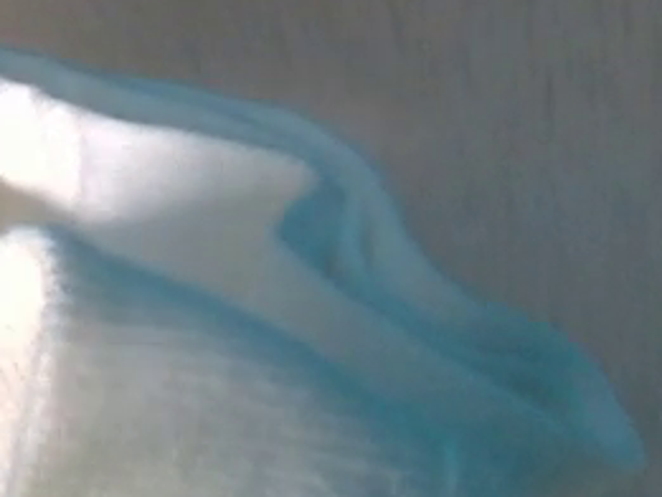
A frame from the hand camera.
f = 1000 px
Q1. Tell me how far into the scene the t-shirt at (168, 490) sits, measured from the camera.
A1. 0.063m

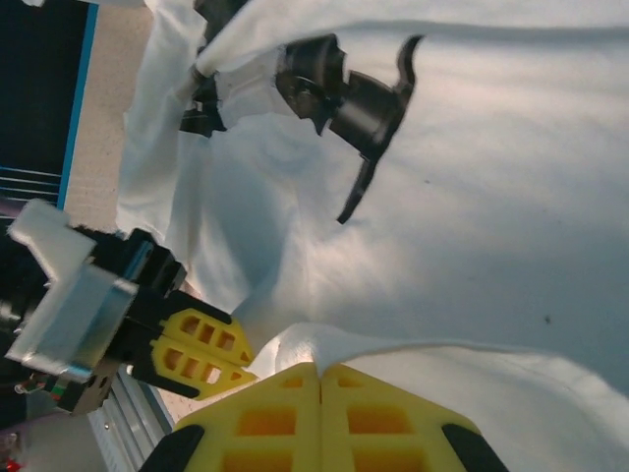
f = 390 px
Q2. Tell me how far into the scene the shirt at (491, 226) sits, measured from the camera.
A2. 0.175m

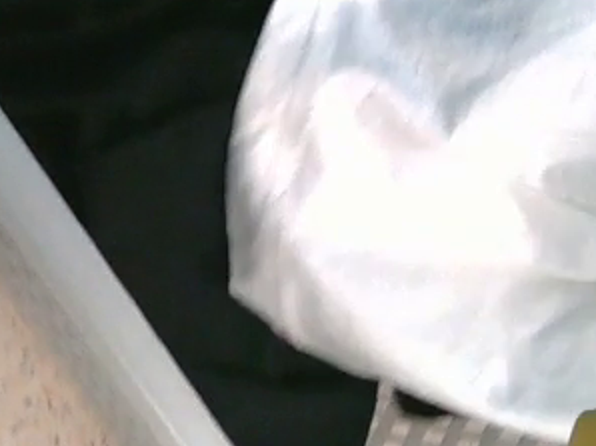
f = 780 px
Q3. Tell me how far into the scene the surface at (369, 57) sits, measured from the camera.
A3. 0.225m

